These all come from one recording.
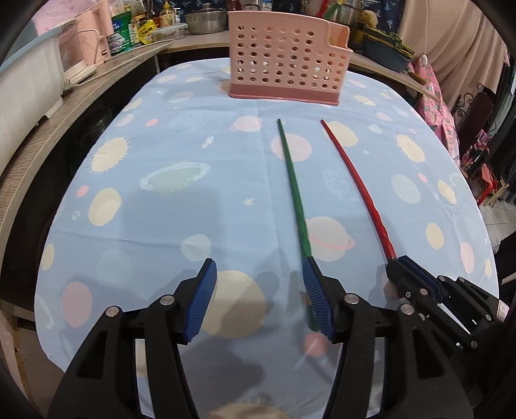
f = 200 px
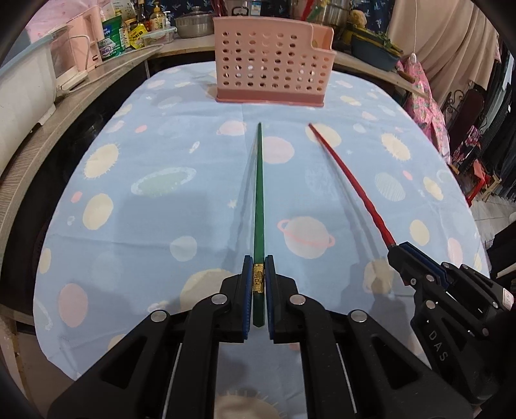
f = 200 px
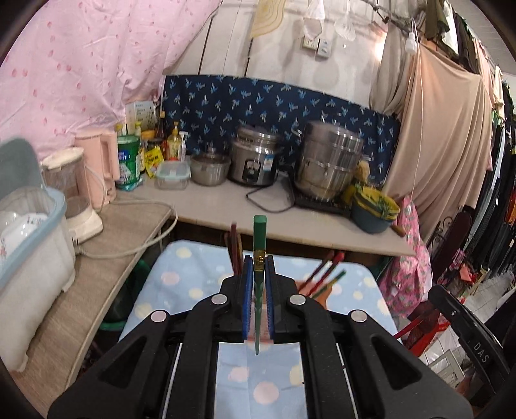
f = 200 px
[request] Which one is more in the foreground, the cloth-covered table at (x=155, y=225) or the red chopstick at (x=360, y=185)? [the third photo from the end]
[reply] The cloth-covered table.
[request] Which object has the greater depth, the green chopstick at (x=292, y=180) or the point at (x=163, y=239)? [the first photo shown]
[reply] The green chopstick at (x=292, y=180).
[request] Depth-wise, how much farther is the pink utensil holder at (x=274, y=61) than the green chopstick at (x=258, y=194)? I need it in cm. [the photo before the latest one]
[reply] 5.8 cm.
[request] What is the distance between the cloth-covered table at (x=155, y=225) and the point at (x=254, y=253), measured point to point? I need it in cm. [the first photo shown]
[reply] 9.0 cm.
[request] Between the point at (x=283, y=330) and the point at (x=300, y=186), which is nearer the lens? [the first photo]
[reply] The point at (x=283, y=330).
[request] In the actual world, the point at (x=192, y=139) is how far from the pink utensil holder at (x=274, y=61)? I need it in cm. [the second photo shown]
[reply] 16.5 cm.
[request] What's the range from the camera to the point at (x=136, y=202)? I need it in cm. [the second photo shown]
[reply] 17.6 cm.
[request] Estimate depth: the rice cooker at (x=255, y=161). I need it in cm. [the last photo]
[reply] 84.1 cm.
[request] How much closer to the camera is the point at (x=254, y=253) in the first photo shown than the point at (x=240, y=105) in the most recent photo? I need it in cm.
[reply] 82.8 cm.
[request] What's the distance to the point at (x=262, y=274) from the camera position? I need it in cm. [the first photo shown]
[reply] 14.2 cm.
